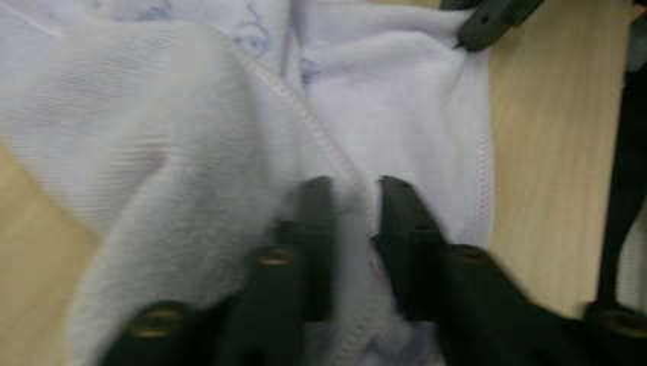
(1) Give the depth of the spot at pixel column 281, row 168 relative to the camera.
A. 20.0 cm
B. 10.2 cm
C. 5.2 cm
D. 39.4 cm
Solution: B
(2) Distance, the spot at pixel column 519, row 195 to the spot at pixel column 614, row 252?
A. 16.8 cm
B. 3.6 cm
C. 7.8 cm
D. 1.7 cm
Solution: C
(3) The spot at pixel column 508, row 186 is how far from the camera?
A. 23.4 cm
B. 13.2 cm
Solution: B
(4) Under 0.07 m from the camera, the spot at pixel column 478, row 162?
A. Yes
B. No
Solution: B
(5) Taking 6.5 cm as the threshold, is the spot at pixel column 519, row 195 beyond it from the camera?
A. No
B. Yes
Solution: B
